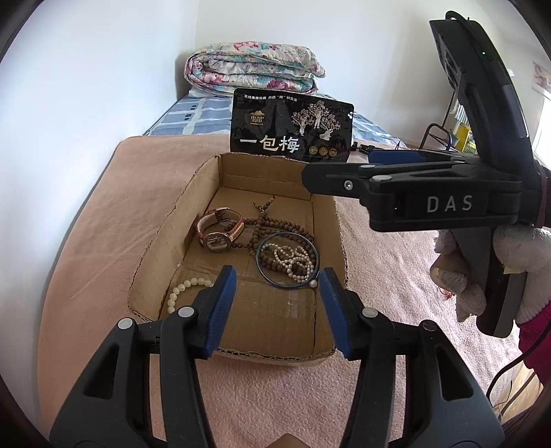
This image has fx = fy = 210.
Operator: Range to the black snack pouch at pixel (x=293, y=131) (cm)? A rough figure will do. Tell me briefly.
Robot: 37 centimeters or so.
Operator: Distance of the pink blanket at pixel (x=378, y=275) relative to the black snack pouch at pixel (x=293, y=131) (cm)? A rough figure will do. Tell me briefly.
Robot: They're about 29 centimeters apart.
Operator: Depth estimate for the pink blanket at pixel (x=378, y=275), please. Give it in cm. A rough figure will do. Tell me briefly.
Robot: I'd estimate 25 centimeters.
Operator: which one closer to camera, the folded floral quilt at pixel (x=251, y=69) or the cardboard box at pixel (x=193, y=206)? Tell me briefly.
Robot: The cardboard box, by the look of it.
